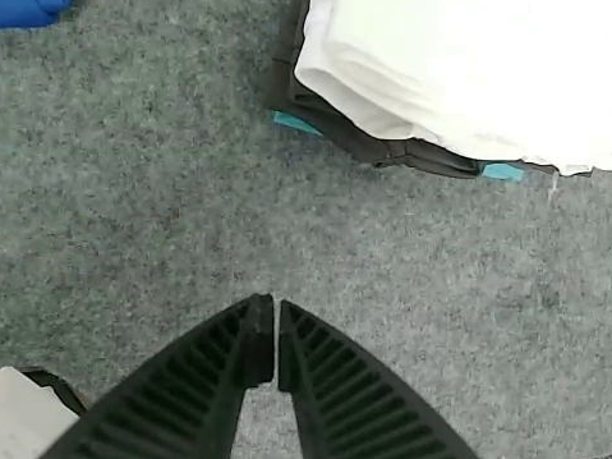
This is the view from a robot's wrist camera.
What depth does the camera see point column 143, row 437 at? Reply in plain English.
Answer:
From the lens, point column 143, row 437 is about 8.8 centimeters away.
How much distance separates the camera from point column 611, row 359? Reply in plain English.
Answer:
The camera is separated from point column 611, row 359 by 34.6 centimeters.
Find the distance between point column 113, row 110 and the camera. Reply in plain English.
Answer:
The distance from the camera to point column 113, row 110 comes out to 23.5 centimeters.
